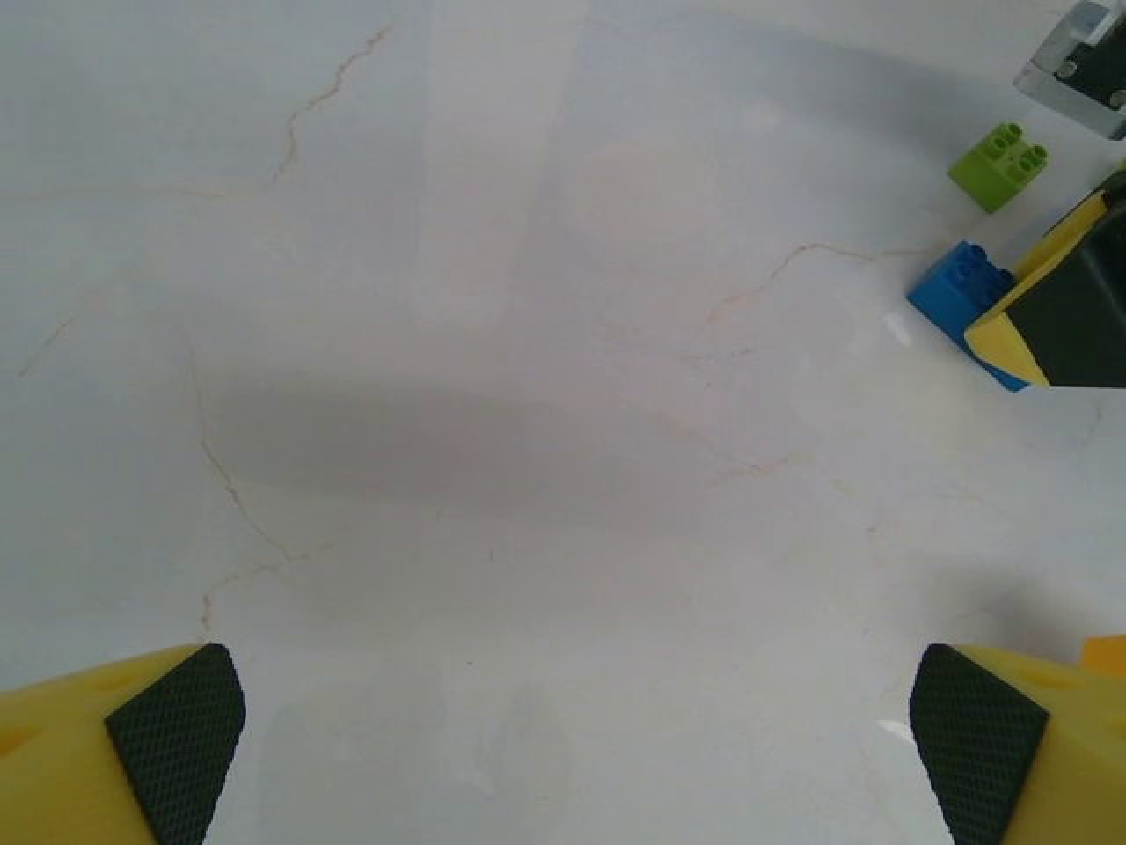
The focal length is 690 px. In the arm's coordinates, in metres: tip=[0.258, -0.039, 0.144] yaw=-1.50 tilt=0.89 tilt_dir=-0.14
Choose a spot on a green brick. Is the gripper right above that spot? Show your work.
Green brick: pixel (998, 168)
Going straight down, the gripper lands at: (470, 706)
Offset right in the image ≈ 0.243 m
Offset up in the image ≈ 0.240 m
Image right, in the arm's axes = (cos(yaw), sin(yaw)) = (cos(-1.50), sin(-1.50)) = (0.071, -0.997)
Image up, in the arm's axes = (-sin(yaw), cos(yaw)) = (0.997, 0.071)
Move = offset right × image right + offset up × image up = 0.243 × (0.071, -0.997) + 0.240 × (0.997, 0.071) = (0.257, -0.225) m
New position = tip + move = (0.258, -0.039) + (0.257, -0.225) = (0.515, -0.264) m
Distance to move = √(0.257² + (-0.225)²) = 0.342 m
Lined up (within 0.02 m)? 0.342 ≥ 0.02, so no
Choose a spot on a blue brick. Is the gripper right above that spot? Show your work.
Blue brick: pixel (963, 286)
Going straight down, the gripper lands at: (470, 706)
Offset right in the image ≈ 0.203 m
Offset up in the image ≈ 0.167 m
Image right, in the arm's axes = (cos(yaw), sin(yaw)) = (cos(-1.50), sin(-1.50)) = (0.071, -0.997)
Image up, in the arm's axes = (-sin(yaw), cos(yaw)) = (0.997, 0.071)
Move = offset right × image right + offset up × image up = 0.203 × (0.071, -0.997) + 0.167 × (0.997, 0.071) = (0.181, -0.191) m
New position = tip + move = (0.258, -0.039) + (0.181, -0.191) = (0.439, -0.230) m
Distance to move = √(0.181² + (-0.191)²) = 0.263 m
Lined up (within 0.02 m)? 0.263 ≥ 0.02, so no
